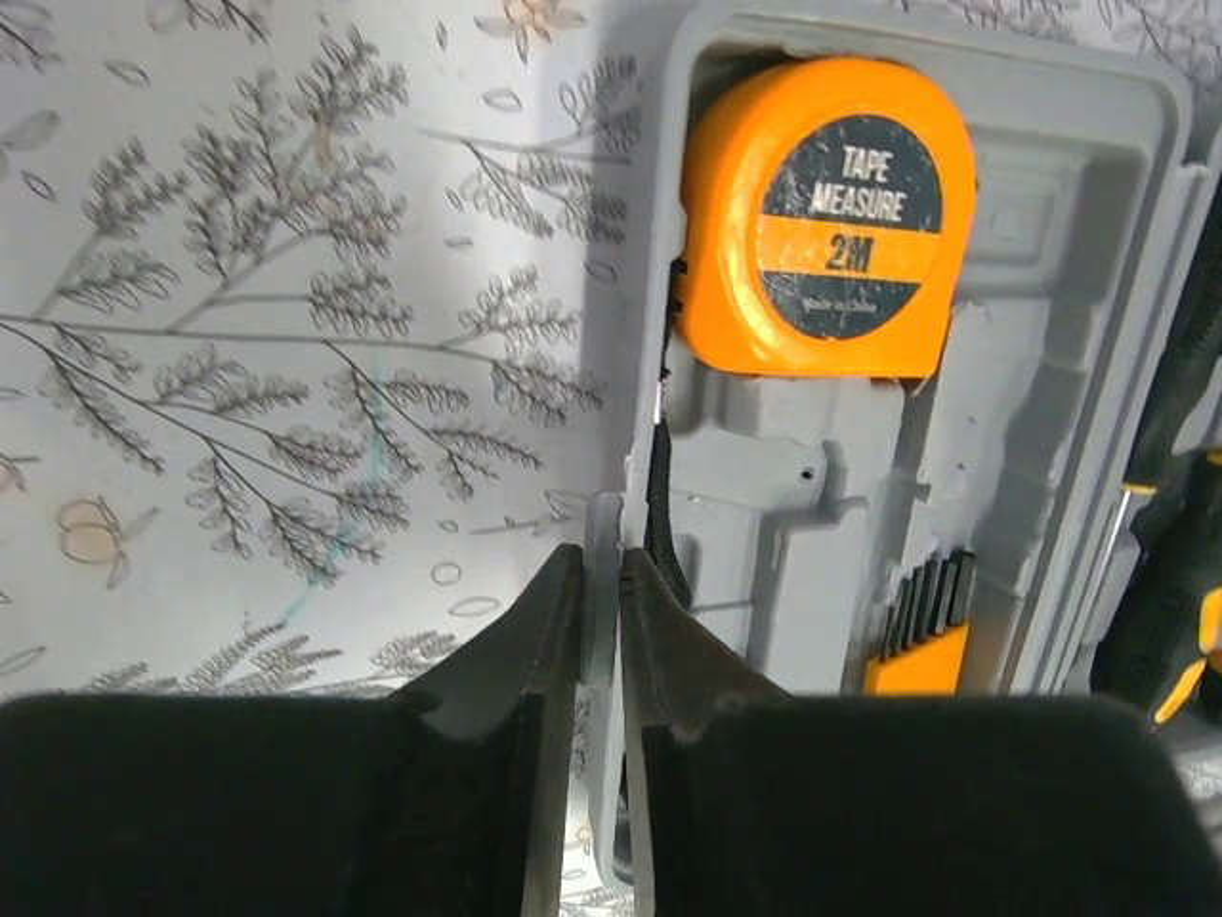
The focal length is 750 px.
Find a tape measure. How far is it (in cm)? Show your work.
Pixel: (829, 170)
Edges: (818, 376), (836, 57)
Apparent span = √((836 - 818)² + (376 - 57)²) = 320 px
Real span ≈ 5.6 cm
Depth = focal length · real span / apparent span = 750 · 5.6 / 320 = 13.1 cm
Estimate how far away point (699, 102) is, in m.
0.139
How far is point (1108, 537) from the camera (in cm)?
20.3
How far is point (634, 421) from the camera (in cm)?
14.7
